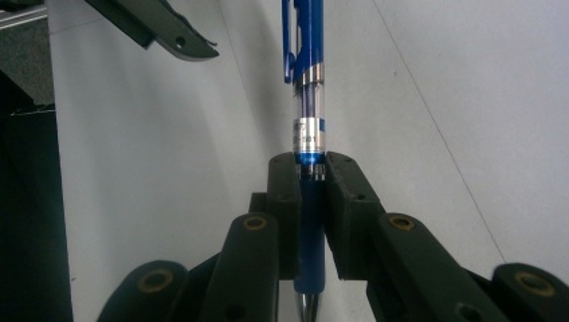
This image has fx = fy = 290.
range to pixel (27, 126) (cm)	24.2
distance from camera to the pen at (309, 86) (cm)	8.9
Euclidean distance pixel (27, 126) to the pen at (309, 86) (cm)	27.0
